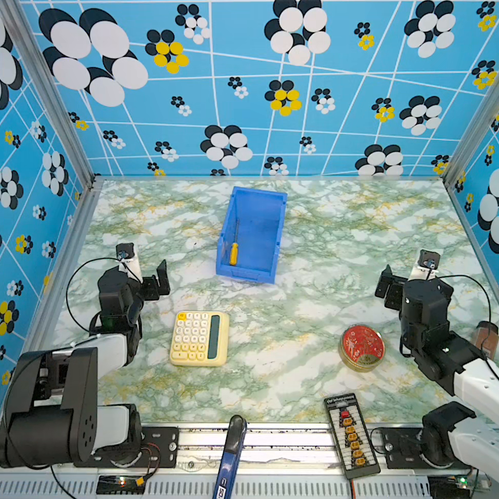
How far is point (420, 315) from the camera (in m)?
0.63
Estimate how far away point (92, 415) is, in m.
0.47
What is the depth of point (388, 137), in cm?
112.0
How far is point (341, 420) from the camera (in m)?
0.77
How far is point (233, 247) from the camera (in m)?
1.04
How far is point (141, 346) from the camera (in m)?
0.89
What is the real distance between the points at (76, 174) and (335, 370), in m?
0.95
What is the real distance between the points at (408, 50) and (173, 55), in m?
0.59
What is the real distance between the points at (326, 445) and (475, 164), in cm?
89.3
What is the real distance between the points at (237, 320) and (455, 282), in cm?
57.6
